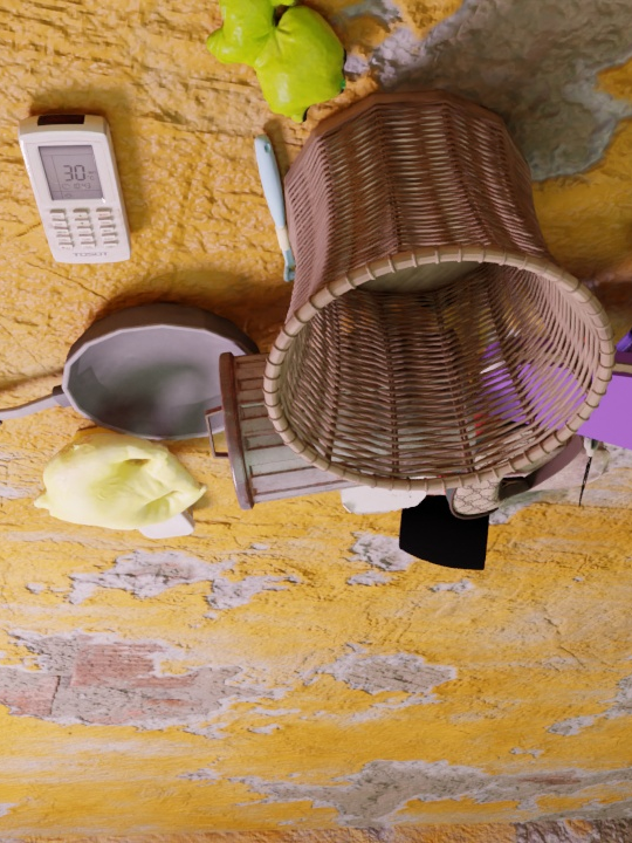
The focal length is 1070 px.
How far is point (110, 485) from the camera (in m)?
1.00
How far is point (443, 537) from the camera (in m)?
1.21
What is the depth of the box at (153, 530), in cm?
113.7
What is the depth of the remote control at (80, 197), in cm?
77.8
